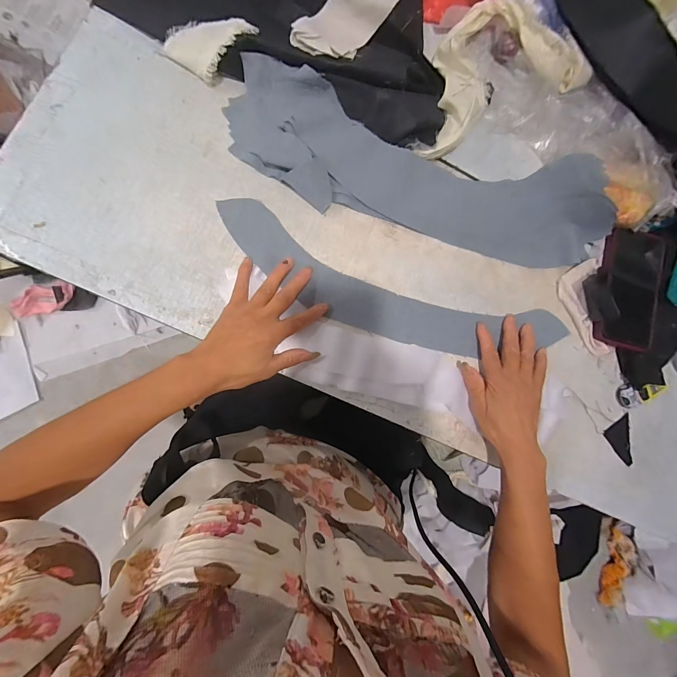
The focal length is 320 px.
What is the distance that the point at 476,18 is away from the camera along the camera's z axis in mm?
408

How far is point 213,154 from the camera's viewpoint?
37.8cm

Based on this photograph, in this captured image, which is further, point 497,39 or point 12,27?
point 12,27

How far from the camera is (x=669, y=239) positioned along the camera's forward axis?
451mm

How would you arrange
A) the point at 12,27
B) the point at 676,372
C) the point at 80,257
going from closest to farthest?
1. the point at 80,257
2. the point at 676,372
3. the point at 12,27

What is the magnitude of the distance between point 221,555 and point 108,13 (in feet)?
1.841

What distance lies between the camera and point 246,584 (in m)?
0.175

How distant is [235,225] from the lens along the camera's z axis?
1.228 feet

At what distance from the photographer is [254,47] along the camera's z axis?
0.359m

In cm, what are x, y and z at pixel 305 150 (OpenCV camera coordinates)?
(-3.9, -21.8, 37.2)

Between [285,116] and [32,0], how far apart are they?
3.011 feet

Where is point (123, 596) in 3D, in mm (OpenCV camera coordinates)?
(-112, 134, 167)

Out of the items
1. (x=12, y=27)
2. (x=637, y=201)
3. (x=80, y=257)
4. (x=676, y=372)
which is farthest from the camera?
(x=12, y=27)

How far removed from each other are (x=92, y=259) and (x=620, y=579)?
4.521ft

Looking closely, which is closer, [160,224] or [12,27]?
[160,224]

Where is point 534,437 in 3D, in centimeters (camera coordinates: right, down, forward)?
(22.6, 11.3, 36.9)

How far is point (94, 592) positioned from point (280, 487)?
0.136 m

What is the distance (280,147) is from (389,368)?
29.2 centimetres

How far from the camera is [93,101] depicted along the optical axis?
360 mm

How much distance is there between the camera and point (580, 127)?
0.421m

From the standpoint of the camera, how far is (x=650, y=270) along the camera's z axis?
1.491 ft
